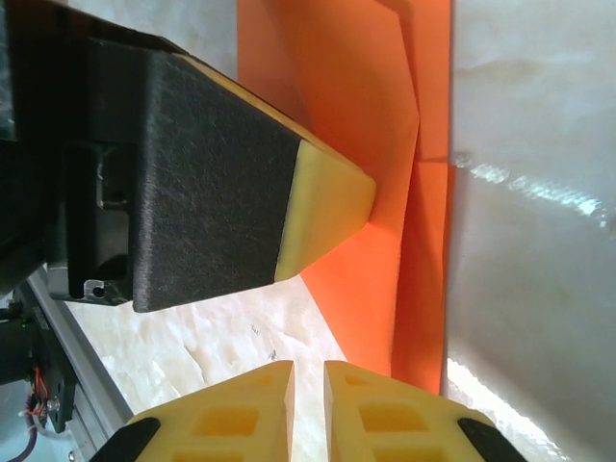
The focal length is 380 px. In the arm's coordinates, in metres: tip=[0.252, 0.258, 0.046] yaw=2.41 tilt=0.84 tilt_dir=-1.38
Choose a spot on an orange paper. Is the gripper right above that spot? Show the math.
Orange paper: pixel (351, 67)
Where the gripper would land: (386, 346)
Gap right in the image ~ -0.009 m
Gap up in the image ~ 0.091 m
Image right, in the arm's axes = (cos(yaw), sin(yaw)) = (cos(2.41), sin(2.41)) = (-0.744, 0.668)
Image up, in the arm's axes = (-sin(yaw), cos(yaw)) = (-0.668, -0.744)
Move = gap right * image right + gap up * image up = -0.009 * (-0.744, 0.668) + 0.091 * (-0.668, -0.744) = (-0.054, -0.074) m
New position = tip + move = (0.252, 0.258) + (-0.054, -0.074) = (0.198, 0.184) m
Length of the move = sqrt((-0.054)**2 + (-0.074)**2) = 0.092 m
Lined up (within 0.02 m)? 0.092 >= 0.02, so no
